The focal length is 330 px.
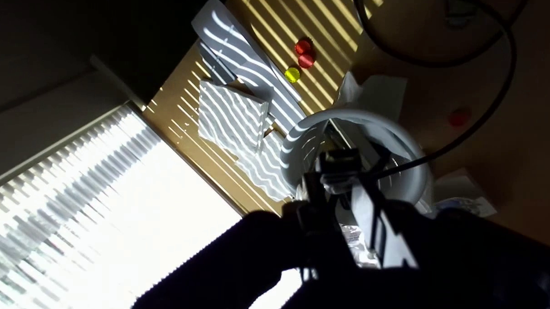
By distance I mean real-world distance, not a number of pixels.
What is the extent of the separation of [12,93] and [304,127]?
2.239 feet

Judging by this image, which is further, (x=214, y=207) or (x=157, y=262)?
(x=214, y=207)

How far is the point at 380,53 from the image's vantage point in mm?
629

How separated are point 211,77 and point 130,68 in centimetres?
39.9

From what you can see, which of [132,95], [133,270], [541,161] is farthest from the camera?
[132,95]

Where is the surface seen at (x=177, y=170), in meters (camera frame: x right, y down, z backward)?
(-0.271, 0.045, -0.923)

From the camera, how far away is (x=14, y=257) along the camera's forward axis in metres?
0.624

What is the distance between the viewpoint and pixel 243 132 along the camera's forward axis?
810mm

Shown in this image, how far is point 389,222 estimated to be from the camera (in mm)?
119

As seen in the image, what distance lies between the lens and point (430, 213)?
68.8cm

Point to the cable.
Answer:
(457, 141)

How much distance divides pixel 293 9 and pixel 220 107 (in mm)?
284

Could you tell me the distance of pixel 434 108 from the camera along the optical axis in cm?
65.3

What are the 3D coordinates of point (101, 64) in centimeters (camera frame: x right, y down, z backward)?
(-46.7, -24.4, -90.2)

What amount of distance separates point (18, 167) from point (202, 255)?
753 millimetres

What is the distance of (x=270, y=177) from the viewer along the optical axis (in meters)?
0.872

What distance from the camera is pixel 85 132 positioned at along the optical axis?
79.8 cm

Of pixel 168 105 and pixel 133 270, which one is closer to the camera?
pixel 133 270
